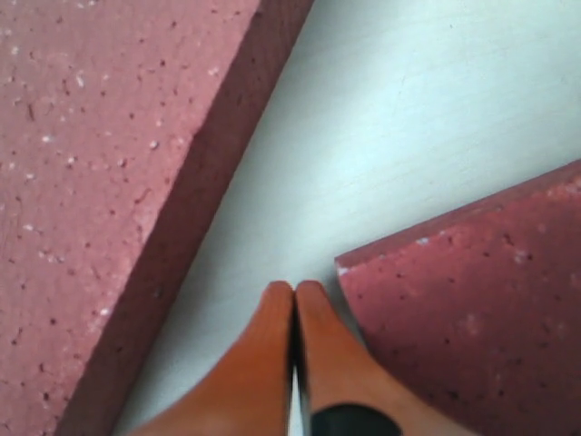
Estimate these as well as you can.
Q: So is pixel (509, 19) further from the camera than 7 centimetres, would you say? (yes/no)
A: Yes
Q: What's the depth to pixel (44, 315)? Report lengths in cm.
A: 8.8 centimetres
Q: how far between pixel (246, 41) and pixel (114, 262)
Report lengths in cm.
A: 5.2 centimetres
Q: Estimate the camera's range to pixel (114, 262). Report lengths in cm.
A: 8.7 centimetres
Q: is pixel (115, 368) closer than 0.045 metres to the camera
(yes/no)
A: No
